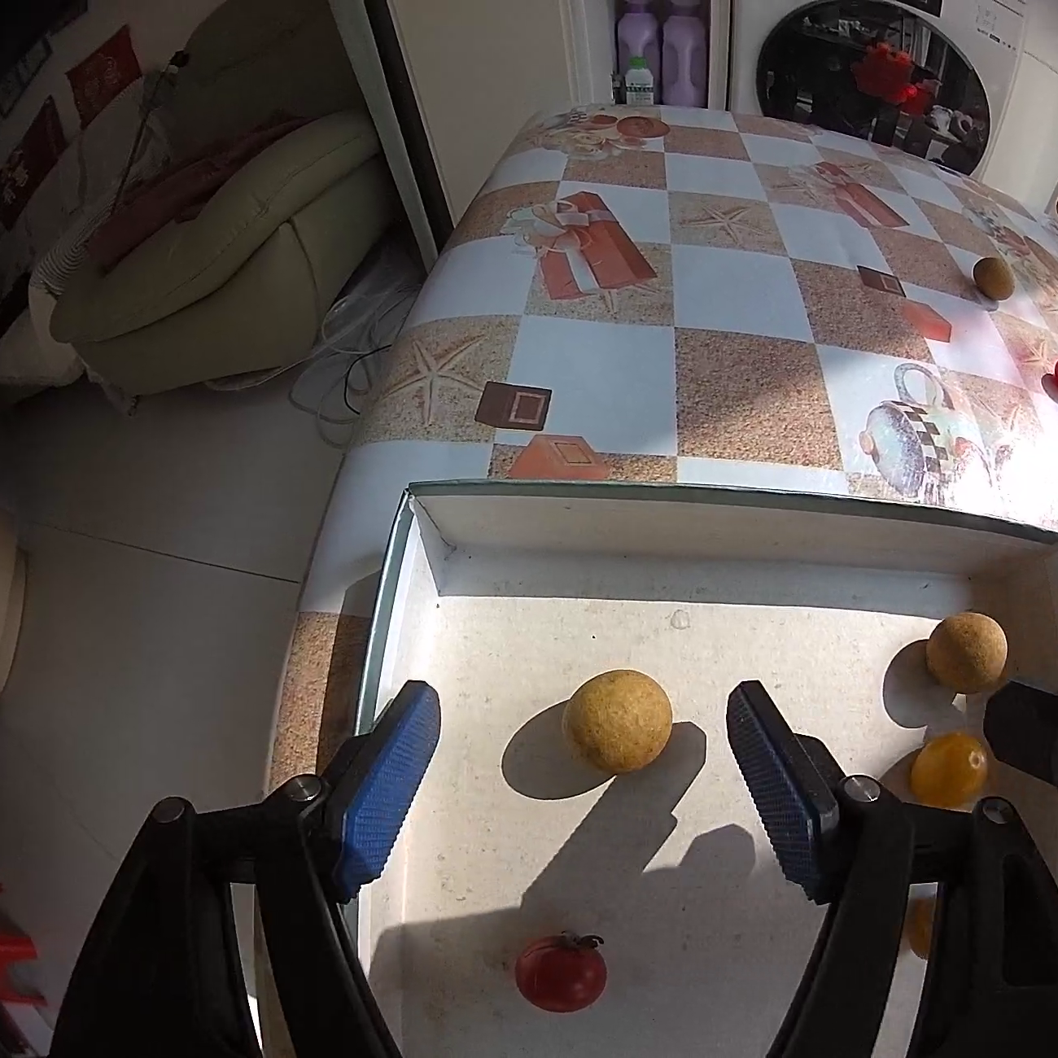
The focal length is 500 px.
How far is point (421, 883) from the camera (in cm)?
11.8
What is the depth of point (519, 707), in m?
0.137
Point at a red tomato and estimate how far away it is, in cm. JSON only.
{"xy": [557, 971], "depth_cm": 9.1}
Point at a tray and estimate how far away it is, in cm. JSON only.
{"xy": [512, 592], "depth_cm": 15.0}
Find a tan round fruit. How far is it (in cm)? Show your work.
Position in the image: (620, 714)
Edge pixels: (590, 763), (647, 676)
Apparent span = √((647 - 590)² + (763 - 676)²) = 104 px
Physical span ≈ 2.5 cm
Depth = focal length × physical span / apparent span = 500 × 2.5 / 104 = 12.0 cm
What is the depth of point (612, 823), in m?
0.122
